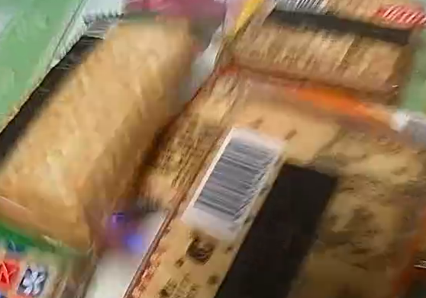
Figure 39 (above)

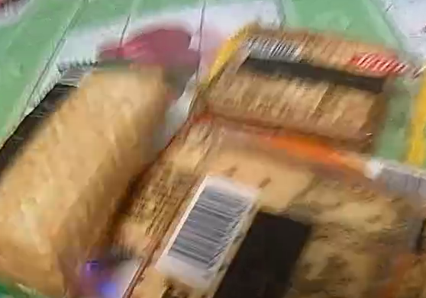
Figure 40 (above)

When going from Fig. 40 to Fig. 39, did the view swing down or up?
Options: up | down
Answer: down
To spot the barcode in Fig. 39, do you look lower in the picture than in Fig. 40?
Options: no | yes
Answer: no
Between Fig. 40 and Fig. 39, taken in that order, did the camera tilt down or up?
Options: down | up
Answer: down
